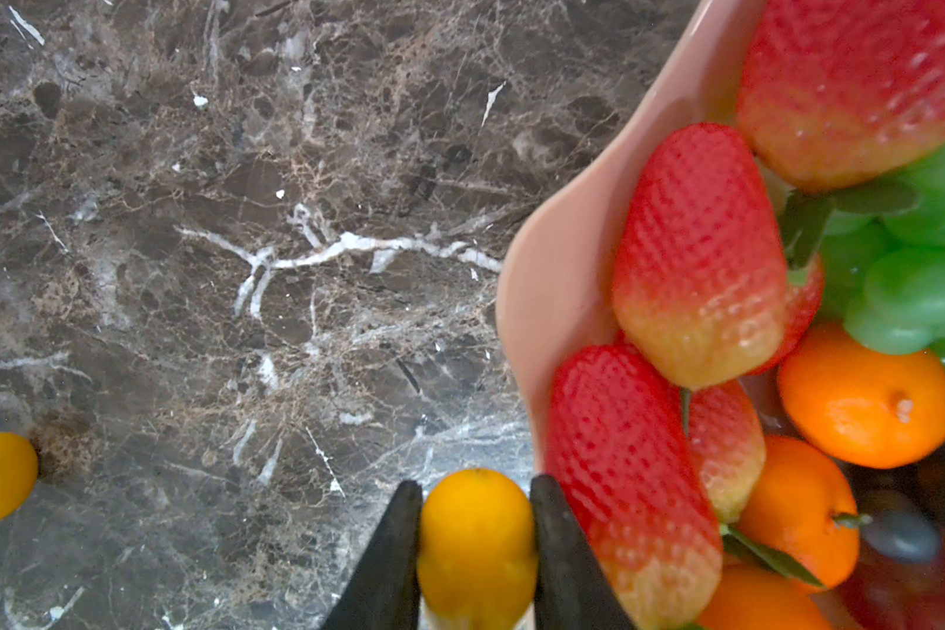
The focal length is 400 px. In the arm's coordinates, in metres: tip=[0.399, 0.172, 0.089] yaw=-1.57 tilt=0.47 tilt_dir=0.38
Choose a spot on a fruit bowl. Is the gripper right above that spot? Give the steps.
Fruit bowl: at (556, 266)
Where the gripper would land: (474, 500)
Error right in the picture ≈ 0.020 m
Error up in the picture ≈ 0.052 m
Picture right, in the arm's axes = (cos(yaw), sin(yaw)) = (cos(-1.57), sin(-1.57)) = (0.001, -1.000)
Picture up, in the arm's axes = (-sin(yaw), cos(yaw)) = (1.000, 0.001)
Move = error right × picture right + error up × picture up = 0.020 × (0.001, -1.000) + 0.052 × (1.000, 0.001) = (0.052, -0.020) m
New position = tip + move = (0.399, 0.172) + (0.052, -0.020) = (0.451, 0.152) m
Length of the move = √(0.052² + (-0.020)²) = 0.056 m
Lined up (within 0.02 m)? 0.056 ≥ 0.02, so no
